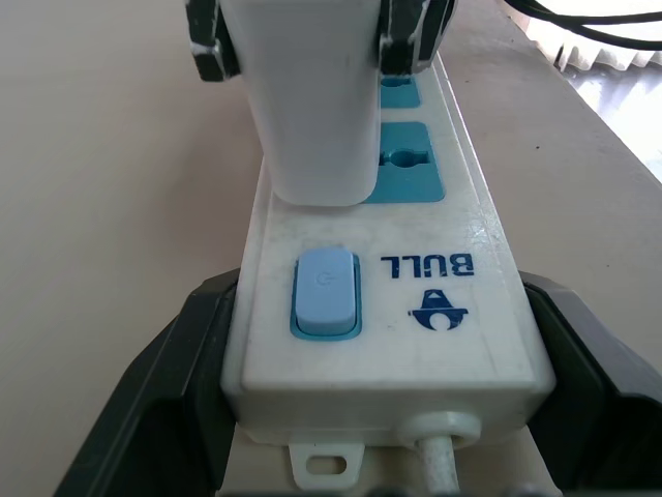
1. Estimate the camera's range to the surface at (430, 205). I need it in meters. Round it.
0.10m.
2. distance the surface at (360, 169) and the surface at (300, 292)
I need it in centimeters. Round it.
3cm.
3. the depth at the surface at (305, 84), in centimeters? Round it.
7cm.
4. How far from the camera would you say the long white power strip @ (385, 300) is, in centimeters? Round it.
8cm.
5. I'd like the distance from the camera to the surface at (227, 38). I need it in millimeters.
65mm.
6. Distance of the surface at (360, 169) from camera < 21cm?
Yes.
